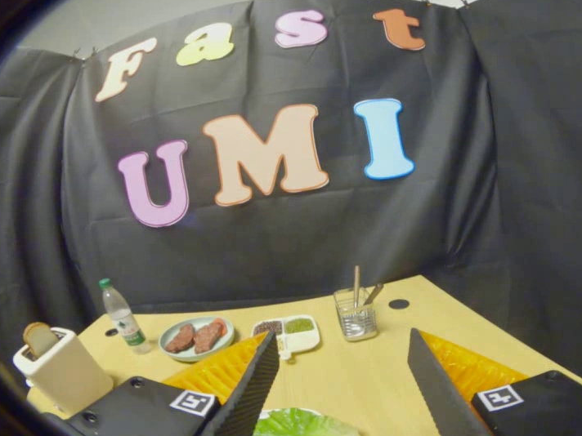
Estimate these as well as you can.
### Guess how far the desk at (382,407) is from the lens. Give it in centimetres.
28.8

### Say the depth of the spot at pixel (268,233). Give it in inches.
33.6

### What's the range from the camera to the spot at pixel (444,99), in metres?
0.749

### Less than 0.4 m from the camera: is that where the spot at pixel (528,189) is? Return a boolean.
false

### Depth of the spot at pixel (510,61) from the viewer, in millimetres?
534

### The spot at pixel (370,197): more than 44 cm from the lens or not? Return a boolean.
true

